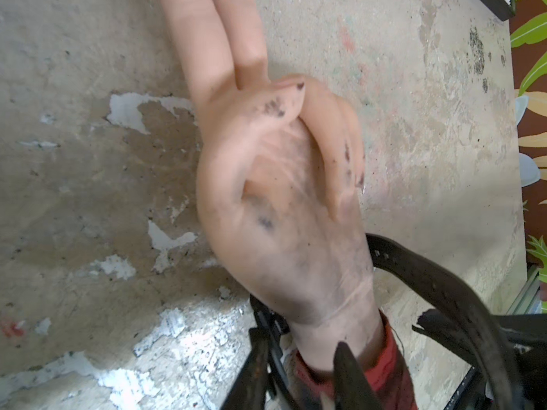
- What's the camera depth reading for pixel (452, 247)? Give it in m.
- 0.286 metres
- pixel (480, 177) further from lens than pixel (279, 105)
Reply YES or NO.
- YES
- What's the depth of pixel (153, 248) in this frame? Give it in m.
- 0.129 metres
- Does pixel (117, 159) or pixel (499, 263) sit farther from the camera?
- pixel (499, 263)
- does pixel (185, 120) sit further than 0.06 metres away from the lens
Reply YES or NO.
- YES
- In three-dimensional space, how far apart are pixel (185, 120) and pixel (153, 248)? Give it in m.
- 0.060 metres
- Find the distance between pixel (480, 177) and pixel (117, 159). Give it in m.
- 0.409 metres
